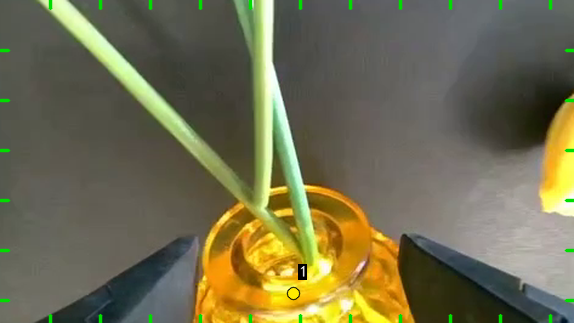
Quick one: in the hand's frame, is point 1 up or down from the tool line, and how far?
down: 0.5 cm
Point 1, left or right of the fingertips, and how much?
left: 0.5 cm
